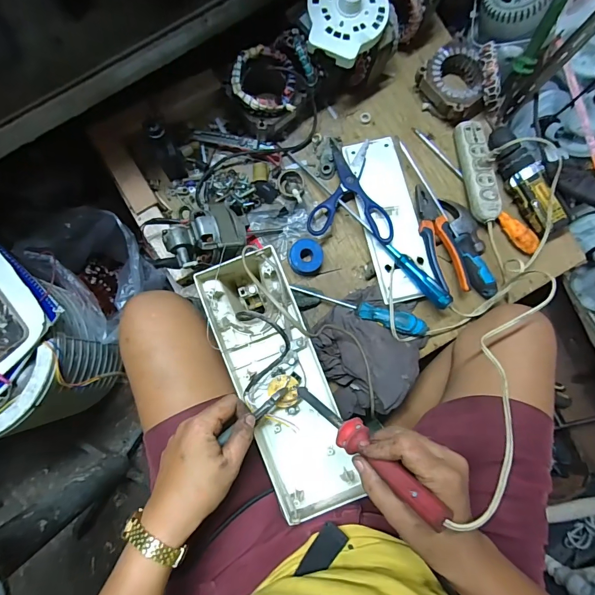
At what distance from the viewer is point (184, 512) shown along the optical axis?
28.6cm

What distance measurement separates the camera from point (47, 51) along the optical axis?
55.2cm

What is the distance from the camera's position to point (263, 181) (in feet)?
2.015

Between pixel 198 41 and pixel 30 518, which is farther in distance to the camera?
pixel 198 41

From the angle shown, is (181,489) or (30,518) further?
(30,518)

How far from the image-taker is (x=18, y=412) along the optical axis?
525 mm

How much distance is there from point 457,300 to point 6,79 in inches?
30.44

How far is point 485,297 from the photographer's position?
611 millimetres

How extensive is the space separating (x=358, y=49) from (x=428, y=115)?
197 mm

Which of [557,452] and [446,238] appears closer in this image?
[446,238]

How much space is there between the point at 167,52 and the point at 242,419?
56.2 cm

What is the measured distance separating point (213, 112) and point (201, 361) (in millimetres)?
455

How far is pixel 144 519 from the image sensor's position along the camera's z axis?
28.7 centimetres

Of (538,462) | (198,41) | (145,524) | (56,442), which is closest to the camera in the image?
(145,524)

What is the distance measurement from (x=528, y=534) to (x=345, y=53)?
2.150 ft

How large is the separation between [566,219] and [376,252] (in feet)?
1.015

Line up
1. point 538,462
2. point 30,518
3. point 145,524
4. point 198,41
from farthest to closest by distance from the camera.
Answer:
point 198,41 → point 30,518 → point 538,462 → point 145,524

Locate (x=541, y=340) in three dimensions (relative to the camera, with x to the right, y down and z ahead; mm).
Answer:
(348, 63, 527)

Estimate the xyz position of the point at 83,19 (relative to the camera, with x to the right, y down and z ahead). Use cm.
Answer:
(-31.8, -41.0, 56.0)

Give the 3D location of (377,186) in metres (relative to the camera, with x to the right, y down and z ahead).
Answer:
(0.133, -0.184, 0.628)

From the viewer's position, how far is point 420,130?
66.3 centimetres

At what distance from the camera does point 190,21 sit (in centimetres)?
56.2

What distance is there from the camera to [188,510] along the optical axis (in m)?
0.288
